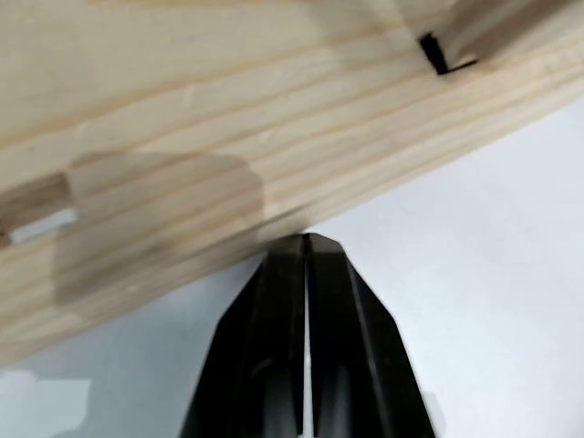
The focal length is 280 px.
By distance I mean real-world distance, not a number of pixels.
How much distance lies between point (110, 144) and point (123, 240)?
0.078 ft

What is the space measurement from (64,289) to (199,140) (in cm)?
5.0

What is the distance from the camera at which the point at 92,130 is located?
67 millimetres

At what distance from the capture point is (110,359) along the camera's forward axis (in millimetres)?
88

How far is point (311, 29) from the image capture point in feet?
0.26

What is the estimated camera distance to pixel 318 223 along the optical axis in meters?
0.11

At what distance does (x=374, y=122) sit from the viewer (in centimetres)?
8.2

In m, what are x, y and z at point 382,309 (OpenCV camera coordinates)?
(0.021, 0.018, 0.066)

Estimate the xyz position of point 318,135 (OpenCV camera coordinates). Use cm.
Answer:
(0.7, -2.8, 8.0)

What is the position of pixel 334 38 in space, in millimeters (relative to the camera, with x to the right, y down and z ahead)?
(11, -56, 80)

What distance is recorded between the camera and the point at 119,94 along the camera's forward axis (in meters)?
0.07

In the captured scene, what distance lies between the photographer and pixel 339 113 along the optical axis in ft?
0.26

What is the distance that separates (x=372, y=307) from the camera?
0.217 feet

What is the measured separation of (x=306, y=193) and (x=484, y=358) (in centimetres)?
9.3

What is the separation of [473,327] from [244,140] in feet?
0.35

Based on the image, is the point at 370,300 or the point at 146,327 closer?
the point at 370,300

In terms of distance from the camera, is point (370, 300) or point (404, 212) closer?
point (370, 300)

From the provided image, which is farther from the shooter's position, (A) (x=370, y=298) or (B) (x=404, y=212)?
(B) (x=404, y=212)

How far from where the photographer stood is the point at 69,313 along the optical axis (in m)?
0.07

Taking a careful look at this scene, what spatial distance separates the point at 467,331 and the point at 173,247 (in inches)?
4.28
